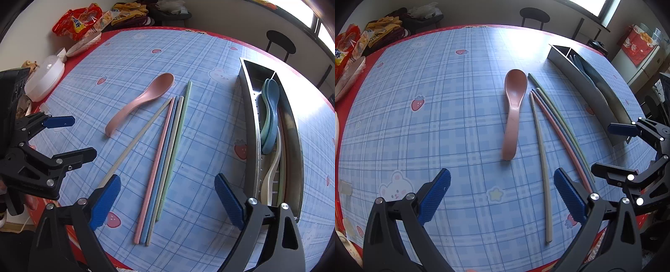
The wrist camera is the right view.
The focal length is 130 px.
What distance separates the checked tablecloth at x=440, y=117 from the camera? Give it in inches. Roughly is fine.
about 7 inches
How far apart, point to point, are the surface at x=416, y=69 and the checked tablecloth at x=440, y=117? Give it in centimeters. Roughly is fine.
about 15 centimeters
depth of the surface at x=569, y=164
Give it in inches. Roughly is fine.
about 7 inches
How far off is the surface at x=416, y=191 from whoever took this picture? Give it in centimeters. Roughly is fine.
about 12 centimeters
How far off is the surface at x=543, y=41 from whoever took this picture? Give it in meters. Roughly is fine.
about 0.33 meters
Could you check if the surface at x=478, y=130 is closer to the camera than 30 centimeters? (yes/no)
yes
